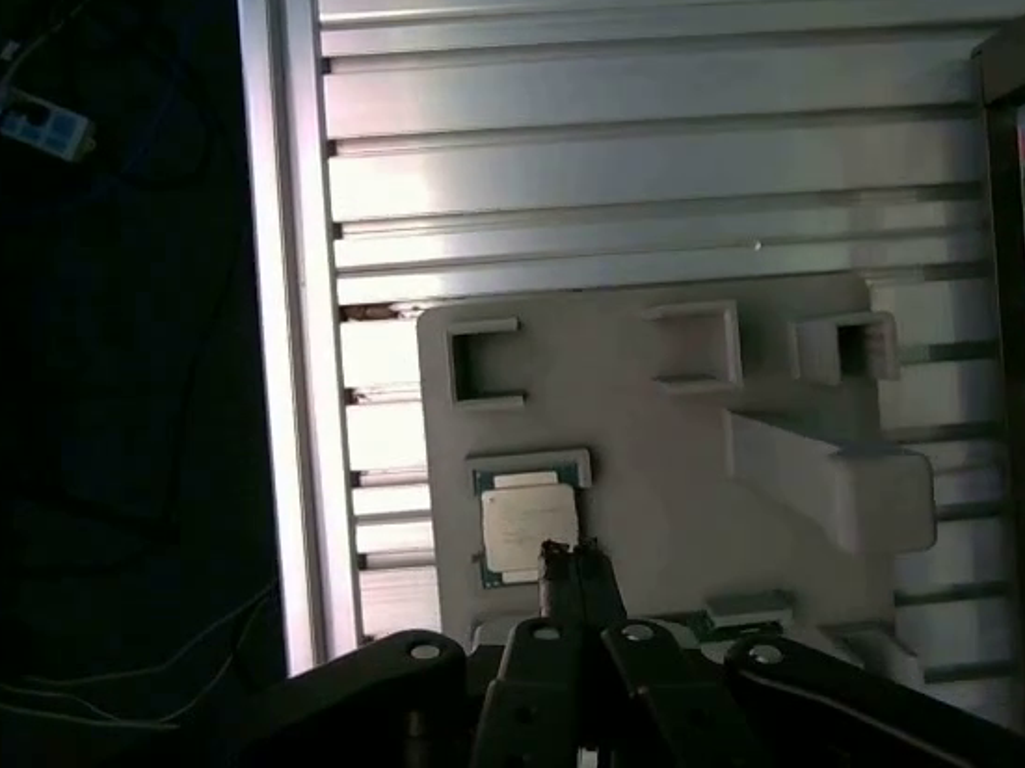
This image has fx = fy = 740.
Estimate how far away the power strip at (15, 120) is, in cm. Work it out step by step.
True size ≈ 7.6 cm
Opposite edges: (9, 138), (27, 94)
Apparent size = sqrt((27 - 9)^2 + (138 - 94)^2) = 48 px
Depth = focal length * true size / apparent size = 740 * 7.6 / 48 = 117.2 cm
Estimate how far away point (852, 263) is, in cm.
35.9
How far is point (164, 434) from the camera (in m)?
1.17
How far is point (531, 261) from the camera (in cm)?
35.5
